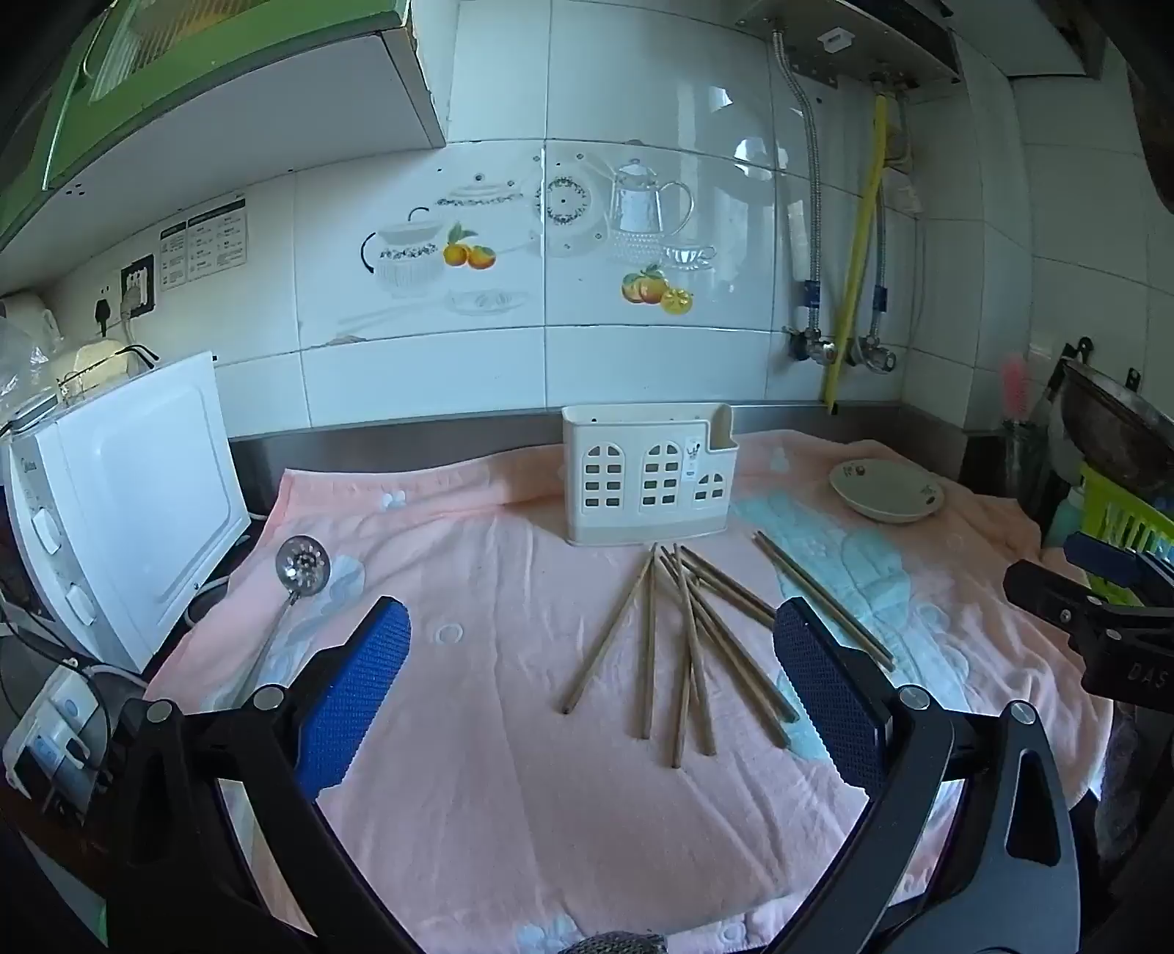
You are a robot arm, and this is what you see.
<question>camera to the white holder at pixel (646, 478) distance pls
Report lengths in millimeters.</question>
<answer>471 millimeters</answer>
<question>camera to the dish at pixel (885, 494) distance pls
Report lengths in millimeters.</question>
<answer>578 millimeters</answer>
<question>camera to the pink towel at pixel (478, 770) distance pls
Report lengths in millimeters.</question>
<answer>241 millimeters</answer>
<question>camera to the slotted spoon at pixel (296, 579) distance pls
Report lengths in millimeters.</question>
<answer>384 millimeters</answer>
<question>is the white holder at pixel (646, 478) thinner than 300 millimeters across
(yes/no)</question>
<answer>yes</answer>
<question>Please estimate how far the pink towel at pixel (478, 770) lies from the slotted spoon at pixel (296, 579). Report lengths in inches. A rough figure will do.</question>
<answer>11 inches</answer>
